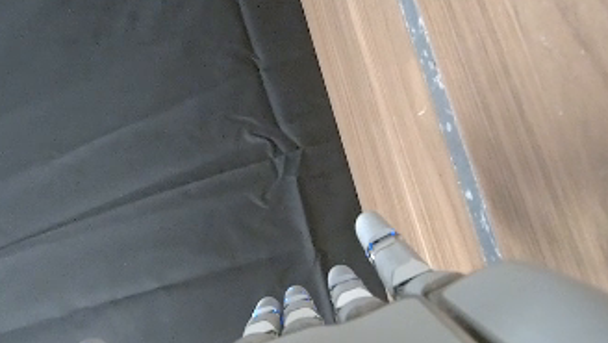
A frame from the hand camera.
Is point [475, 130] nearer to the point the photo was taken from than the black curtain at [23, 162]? yes
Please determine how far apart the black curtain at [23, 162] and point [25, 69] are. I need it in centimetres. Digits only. 12.0
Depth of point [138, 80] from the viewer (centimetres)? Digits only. 50.6
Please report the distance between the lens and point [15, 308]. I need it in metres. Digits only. 0.421
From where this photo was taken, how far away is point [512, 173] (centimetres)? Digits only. 21.9
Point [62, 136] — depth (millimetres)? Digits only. 483
